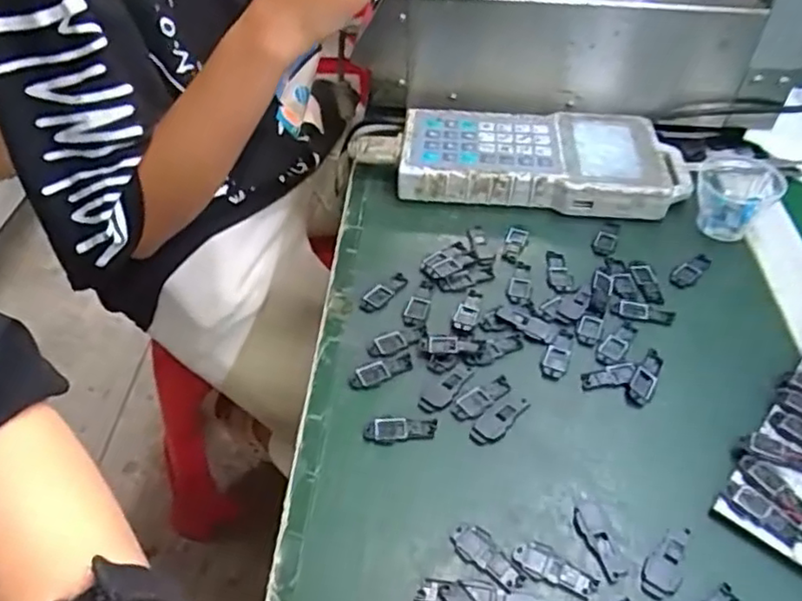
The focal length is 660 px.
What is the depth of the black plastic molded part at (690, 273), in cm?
45.8
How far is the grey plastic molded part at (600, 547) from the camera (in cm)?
32.2
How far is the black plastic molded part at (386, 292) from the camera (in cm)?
44.4
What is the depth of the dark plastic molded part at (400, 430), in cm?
36.5
